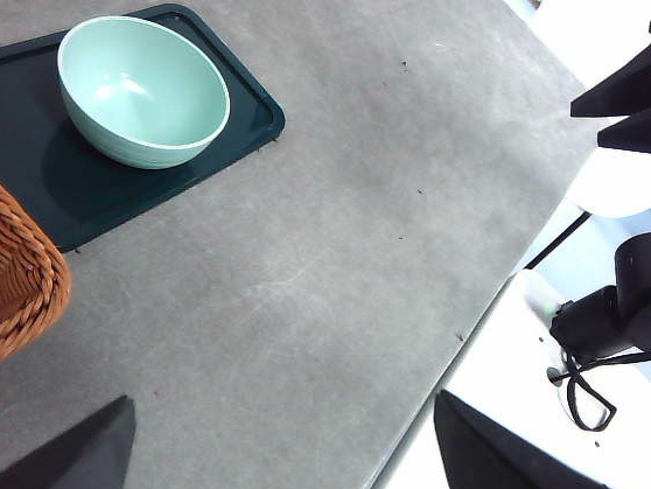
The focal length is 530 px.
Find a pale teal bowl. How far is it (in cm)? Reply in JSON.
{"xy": [144, 93], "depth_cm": 44.2}
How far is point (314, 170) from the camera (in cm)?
49.8
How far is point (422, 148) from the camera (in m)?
0.590
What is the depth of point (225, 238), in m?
0.420
